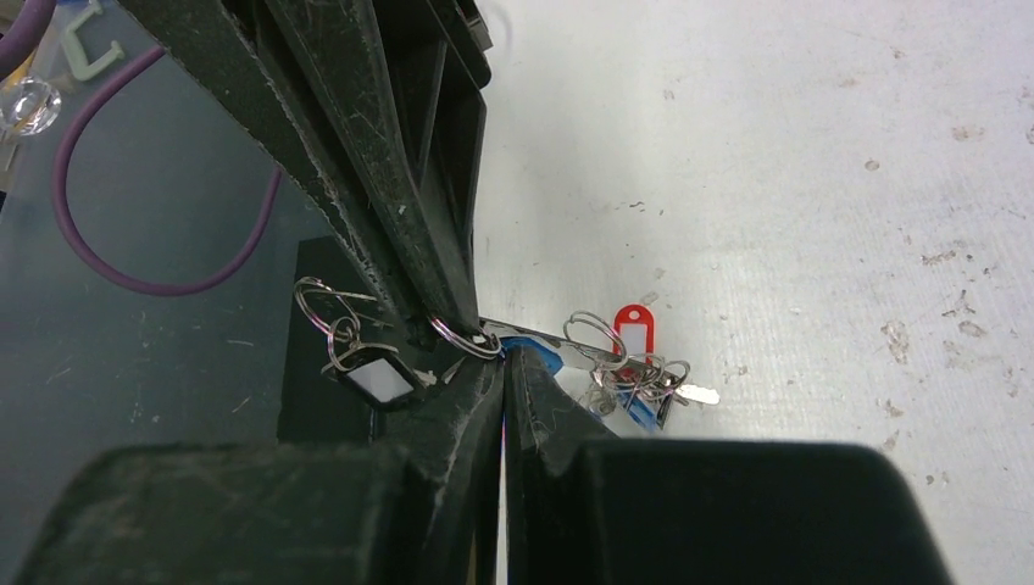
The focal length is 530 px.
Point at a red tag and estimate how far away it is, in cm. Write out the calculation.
Position in the image: (633, 319)
Edges: (634, 305), (634, 354)
Size in pixels = 354 - 305 = 49 px
Actual size ≈ 2.8 cm
Distance = focal length · actual size / size in pixels = 530 · 2.8 / 49 = 30.3 cm
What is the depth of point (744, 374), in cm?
27.7
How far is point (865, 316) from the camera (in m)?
0.270
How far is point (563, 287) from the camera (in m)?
0.325
